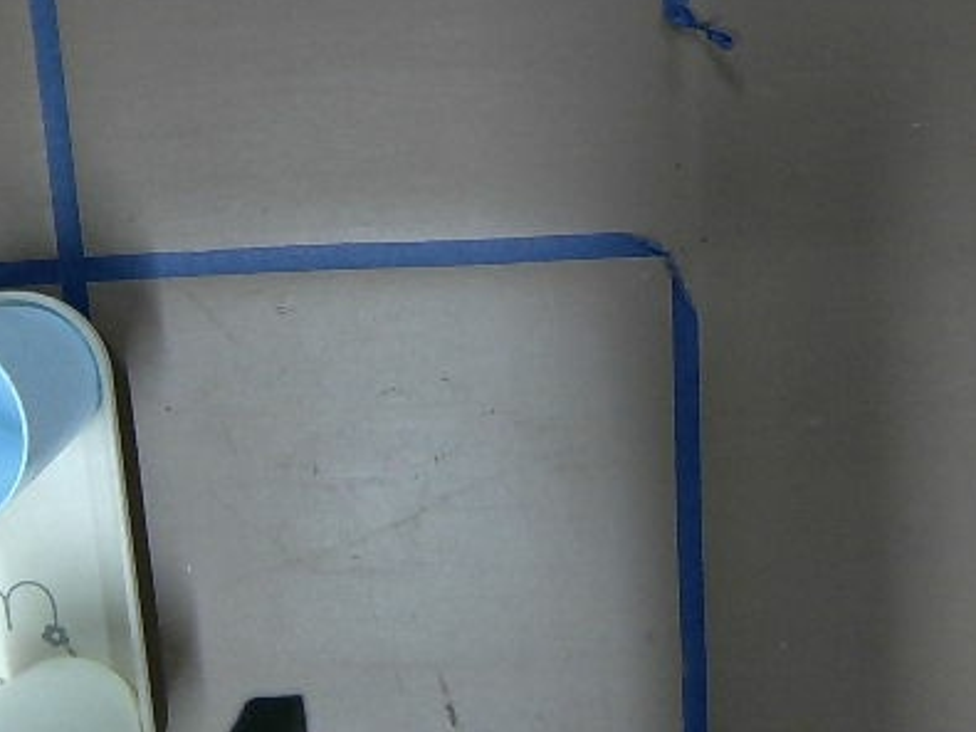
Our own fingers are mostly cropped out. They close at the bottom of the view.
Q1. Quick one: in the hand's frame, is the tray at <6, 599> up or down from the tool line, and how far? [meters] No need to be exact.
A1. Down by 0.10 m

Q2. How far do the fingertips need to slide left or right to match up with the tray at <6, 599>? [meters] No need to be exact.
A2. Left by 0.25 m

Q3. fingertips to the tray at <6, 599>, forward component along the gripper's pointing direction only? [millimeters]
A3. 303 mm

